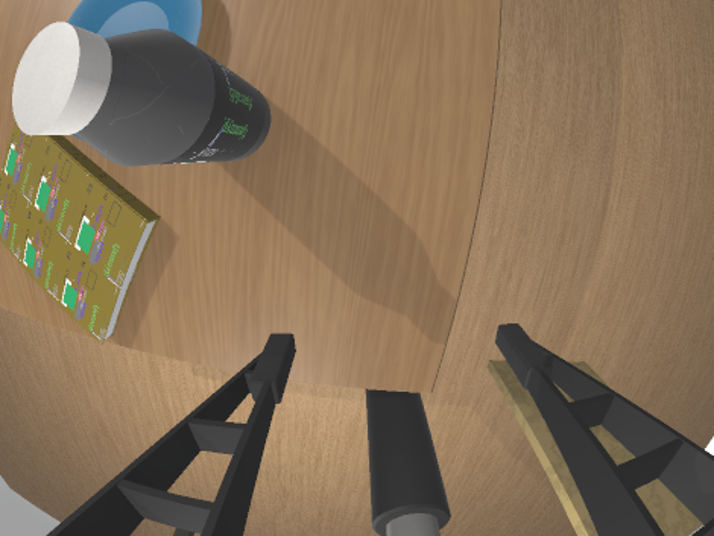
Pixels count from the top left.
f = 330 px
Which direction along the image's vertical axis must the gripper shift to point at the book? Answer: up
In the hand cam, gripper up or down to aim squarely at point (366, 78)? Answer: up
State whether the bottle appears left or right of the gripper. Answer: left
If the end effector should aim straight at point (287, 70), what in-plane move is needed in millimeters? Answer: left 56; up 109
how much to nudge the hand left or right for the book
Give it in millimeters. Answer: left 232
